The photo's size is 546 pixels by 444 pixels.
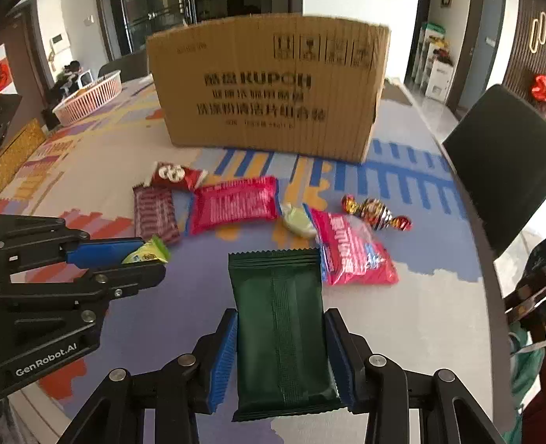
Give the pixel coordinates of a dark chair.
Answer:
(509, 156)

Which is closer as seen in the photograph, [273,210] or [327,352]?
[327,352]

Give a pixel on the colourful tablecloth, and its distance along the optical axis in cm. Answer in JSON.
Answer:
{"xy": [415, 176], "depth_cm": 23.9}

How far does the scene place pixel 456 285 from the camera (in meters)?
0.153

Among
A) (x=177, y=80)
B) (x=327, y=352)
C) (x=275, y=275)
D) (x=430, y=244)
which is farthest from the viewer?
(x=177, y=80)

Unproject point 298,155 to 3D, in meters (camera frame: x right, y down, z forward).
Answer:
(0.027, -0.074, 0.261)

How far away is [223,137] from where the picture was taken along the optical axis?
0.856 feet

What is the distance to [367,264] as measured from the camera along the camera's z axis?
14.4 cm

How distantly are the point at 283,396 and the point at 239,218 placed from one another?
13.3 centimetres

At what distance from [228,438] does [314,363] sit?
78 millimetres

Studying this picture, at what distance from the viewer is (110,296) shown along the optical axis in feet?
0.324

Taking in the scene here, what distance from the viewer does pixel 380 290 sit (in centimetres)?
15.7

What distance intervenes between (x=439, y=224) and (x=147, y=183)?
0.947 ft

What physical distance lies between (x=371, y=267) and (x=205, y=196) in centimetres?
14.6

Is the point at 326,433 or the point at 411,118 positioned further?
the point at 411,118

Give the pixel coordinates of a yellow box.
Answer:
(15, 152)

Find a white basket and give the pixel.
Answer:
[90,93]

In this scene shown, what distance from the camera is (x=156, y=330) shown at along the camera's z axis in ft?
0.473

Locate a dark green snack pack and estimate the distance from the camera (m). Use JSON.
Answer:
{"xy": [282, 333], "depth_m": 0.104}

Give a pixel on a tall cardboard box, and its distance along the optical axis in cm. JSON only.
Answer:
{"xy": [270, 90], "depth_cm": 20.3}

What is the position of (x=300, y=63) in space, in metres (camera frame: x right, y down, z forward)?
(0.022, -0.138, 0.175)

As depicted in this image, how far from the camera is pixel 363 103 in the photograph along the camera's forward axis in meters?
0.189

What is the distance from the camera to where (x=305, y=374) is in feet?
0.298
